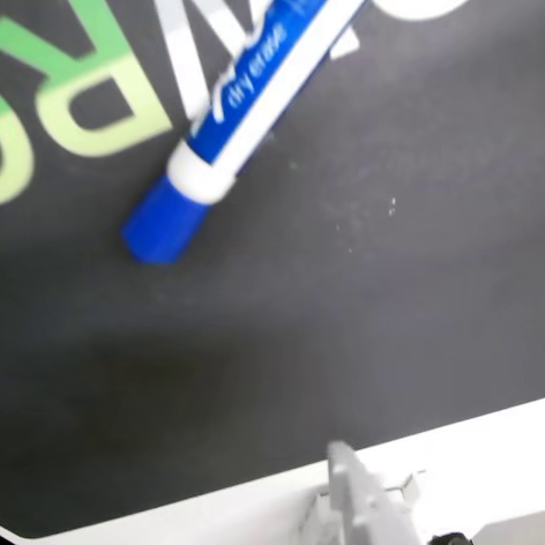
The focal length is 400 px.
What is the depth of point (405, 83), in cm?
11.0
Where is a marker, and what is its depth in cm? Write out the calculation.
Pixel: (303, 22)
Edges: (211, 93), (266, 133)
Apparent size = √((266 - 211)² + (133 - 93)²) = 68 px
Actual size ≈ 1.6 cm
Distance = focal length · actual size / apparent size = 400 · 1.6 / 68 = 9.4 cm
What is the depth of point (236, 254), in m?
0.136
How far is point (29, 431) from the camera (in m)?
0.177
